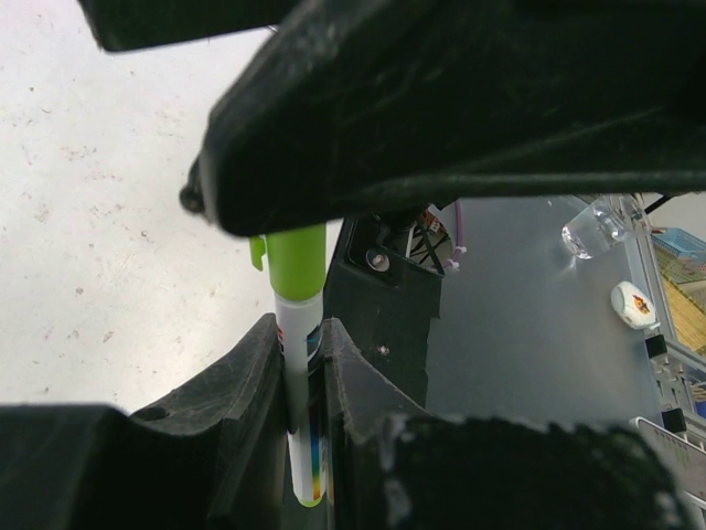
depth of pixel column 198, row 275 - 16.8 inches
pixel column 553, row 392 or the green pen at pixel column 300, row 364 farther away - pixel column 553, row 392
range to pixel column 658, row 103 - 2.8 inches
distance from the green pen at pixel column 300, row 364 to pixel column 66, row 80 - 19.6 inches
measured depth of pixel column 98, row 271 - 15.0 inches
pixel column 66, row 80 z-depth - 18.2 inches
